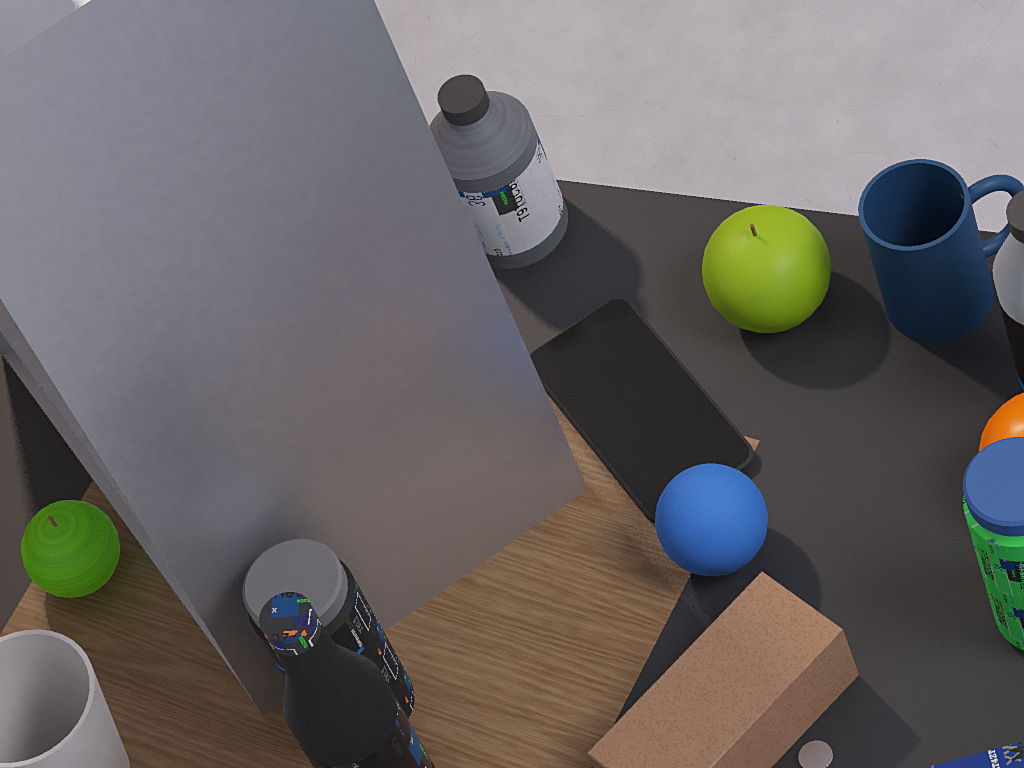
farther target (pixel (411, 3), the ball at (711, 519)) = pixel (411, 3)
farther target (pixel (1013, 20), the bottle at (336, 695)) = pixel (1013, 20)
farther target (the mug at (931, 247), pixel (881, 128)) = pixel (881, 128)
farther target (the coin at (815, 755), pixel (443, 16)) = pixel (443, 16)
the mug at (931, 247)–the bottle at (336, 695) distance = 0.45 m
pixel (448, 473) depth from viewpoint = 2.23 m
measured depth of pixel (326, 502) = 2.18 m
